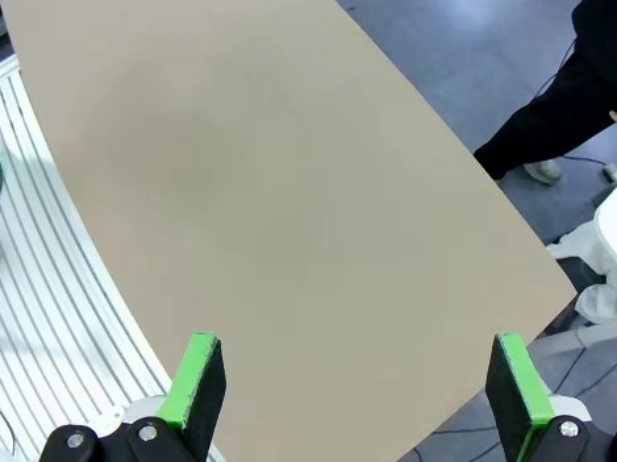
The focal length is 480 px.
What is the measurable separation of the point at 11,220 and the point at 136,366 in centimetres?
38.4

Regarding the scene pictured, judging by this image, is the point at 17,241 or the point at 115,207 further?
the point at 17,241

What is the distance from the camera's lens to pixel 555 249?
131.2cm

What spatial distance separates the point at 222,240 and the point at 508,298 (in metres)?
0.448

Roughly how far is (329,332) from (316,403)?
0.102m

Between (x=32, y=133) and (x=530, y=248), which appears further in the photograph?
(x=32, y=133)

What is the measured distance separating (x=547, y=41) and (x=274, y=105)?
2016 mm

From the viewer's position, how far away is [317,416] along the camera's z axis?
24.38 inches

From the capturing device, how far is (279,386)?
630 mm

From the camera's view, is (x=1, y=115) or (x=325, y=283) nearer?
(x=325, y=283)

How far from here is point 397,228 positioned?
72.1 centimetres

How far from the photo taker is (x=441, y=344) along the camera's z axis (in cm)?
66.6

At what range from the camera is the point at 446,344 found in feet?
2.187

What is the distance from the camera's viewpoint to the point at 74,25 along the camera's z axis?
801 millimetres

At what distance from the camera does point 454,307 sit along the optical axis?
2.249 ft

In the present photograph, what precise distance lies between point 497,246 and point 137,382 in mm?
636

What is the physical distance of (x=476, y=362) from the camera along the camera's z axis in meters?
0.661

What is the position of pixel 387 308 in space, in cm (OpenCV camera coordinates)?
(11.3, 11.3, 67.7)

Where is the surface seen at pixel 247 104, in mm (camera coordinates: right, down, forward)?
(-102, -209, 768)

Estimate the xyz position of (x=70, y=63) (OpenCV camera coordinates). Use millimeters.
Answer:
(-445, -304, 770)

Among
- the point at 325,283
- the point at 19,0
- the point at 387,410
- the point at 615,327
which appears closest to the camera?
the point at 387,410

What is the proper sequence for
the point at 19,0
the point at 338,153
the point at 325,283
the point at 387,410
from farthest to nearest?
1. the point at 19,0
2. the point at 338,153
3. the point at 325,283
4. the point at 387,410

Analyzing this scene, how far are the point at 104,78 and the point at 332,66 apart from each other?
16.09 inches
